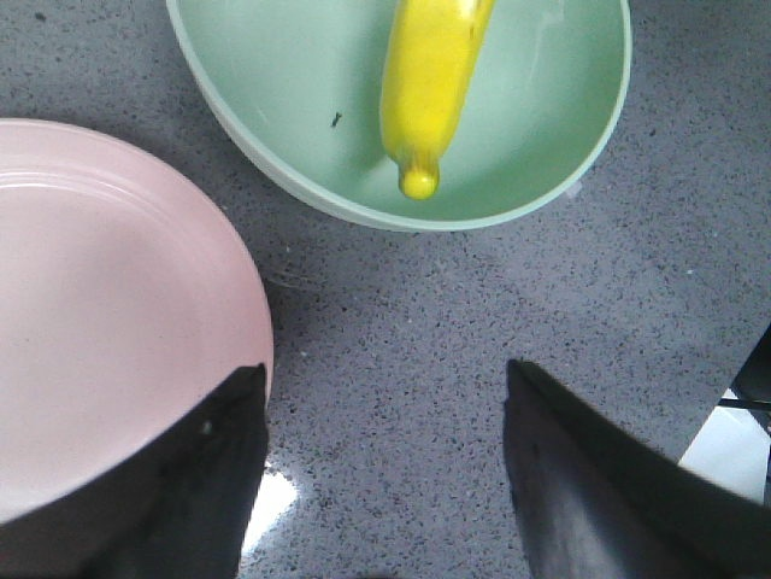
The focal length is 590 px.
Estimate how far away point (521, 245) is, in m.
0.340
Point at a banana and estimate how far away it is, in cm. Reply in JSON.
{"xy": [437, 35], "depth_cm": 23.3}
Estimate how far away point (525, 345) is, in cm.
33.1
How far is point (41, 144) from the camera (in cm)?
24.5
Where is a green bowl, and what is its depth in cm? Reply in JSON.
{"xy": [287, 71], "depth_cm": 28.6}
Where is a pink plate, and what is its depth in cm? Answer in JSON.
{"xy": [133, 296], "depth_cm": 26.2}
